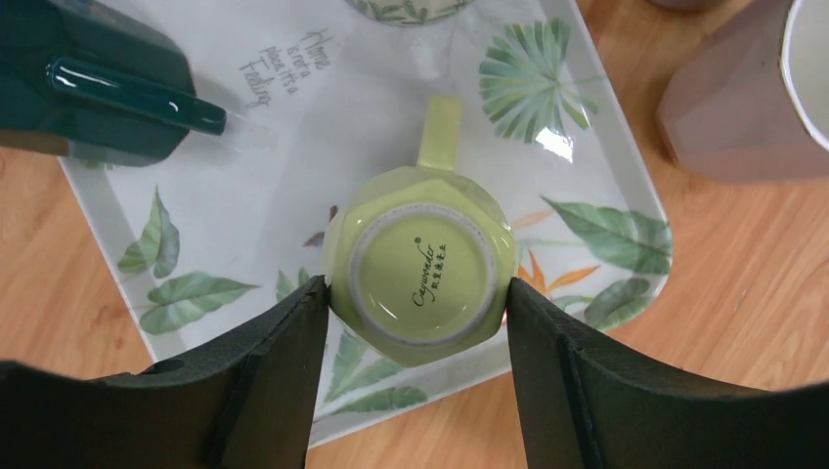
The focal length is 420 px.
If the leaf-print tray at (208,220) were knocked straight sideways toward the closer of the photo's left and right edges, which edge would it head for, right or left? left
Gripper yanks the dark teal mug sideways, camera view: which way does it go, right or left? right
